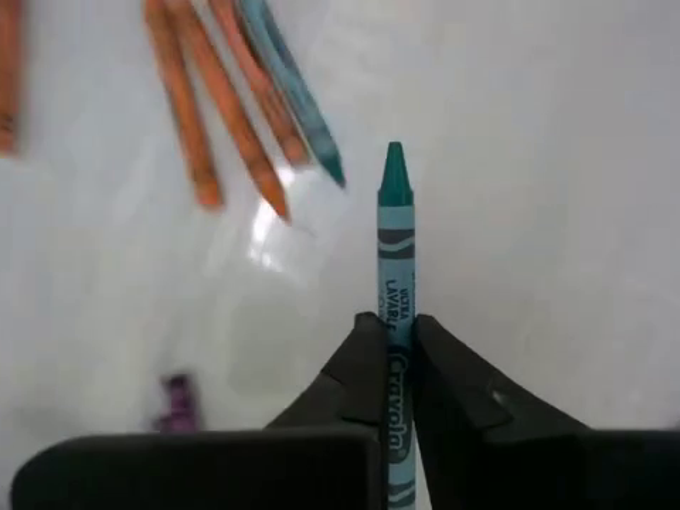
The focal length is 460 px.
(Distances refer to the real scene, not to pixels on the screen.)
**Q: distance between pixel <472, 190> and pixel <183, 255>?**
110 mm.

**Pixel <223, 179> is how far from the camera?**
171 mm.

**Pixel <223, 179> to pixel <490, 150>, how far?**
101 mm.

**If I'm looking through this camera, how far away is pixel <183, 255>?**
171 mm.

